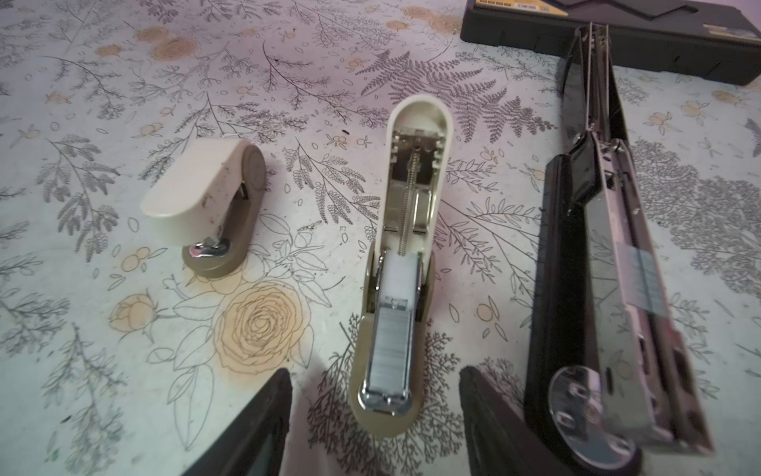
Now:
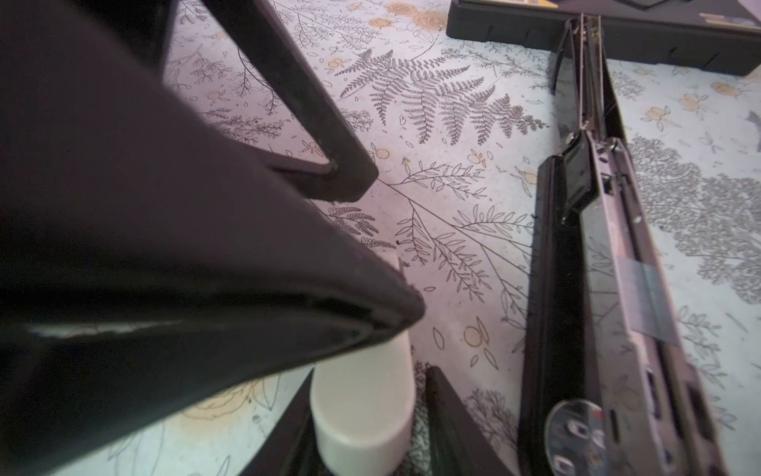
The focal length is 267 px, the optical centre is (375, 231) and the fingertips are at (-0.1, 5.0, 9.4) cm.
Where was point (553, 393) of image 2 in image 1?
[556, 361]
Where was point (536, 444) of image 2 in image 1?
[540, 403]
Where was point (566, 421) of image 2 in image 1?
[567, 383]
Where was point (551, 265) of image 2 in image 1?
[556, 252]
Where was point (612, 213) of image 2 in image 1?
[613, 205]
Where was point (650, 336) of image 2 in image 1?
[643, 309]
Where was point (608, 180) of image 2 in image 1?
[611, 177]
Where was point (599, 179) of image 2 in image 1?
[602, 175]
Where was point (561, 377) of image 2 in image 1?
[564, 348]
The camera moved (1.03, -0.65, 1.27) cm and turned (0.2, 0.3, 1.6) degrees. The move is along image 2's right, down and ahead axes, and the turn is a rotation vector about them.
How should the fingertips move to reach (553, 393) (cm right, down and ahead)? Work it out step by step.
Match in image 1: (556, 361)
Lens distortion: small
With the camera's turn undone = (556, 361) rotated by (-0.2, -0.3, -1.6) degrees = (558, 357)
Shift in y = 357 − 393 = -36 px
Pixels from centre = 357 − 231 = 126 px
Depth = (focal length × move down − pixels from centre × move ahead) ÷ shift = (267 × (-0.65) − 126 × 1.27) ÷ (-36) = (-173.55 − 160.02) ÷ (-36) = -333.57 ÷ (-36) = 9.3 cm
Right of the camera ≈ 6.2 cm
Down from the camera ≈ 5.3 cm
Offset = (right, down, depth) − fingertips = (6.2, 5.3, 9.3) − (-0.1, 5.0, 9.4) = (6.3, 0.3, -0.1) cm
Between the fingers? no
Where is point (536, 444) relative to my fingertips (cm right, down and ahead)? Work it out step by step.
Match in image 1: (540, 403)
Lens distortion: small
With the camera's turn undone = (540, 403) rotated by (-0.2, -0.3, -1.6) degrees = (543, 399)
Shift in y = 399 − 444 = -45 px
Pixels from centre = 399 − 231 = 168 px
Depth = (focal length × move down − pixels from centre × move ahead) ÷ shift = (267 × (-0.65) − 168 × 1.27) ÷ (-45) = (-173.55 − 213.36) ÷ (-45) = -386.91 ÷ (-45) = 8.6 cm
Right of the camera ≈ 5.2 cm
Down from the camera ≈ 6.5 cm
Offset = (right, down, depth) − fingertips = (5.2, 6.5, 8.6) − (-0.1, 5.0, 9.4) = (5.3, 1.5, -0.8) cm
Between the fingers? no
